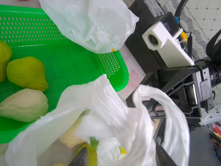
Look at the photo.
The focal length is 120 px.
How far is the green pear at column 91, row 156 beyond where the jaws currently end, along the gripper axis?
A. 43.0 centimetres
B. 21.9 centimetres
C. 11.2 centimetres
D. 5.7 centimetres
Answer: C
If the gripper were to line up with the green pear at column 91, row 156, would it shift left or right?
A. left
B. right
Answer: A
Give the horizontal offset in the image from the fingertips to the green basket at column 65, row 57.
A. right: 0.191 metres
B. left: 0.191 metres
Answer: B
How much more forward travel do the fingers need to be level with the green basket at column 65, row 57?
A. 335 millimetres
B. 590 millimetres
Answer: A
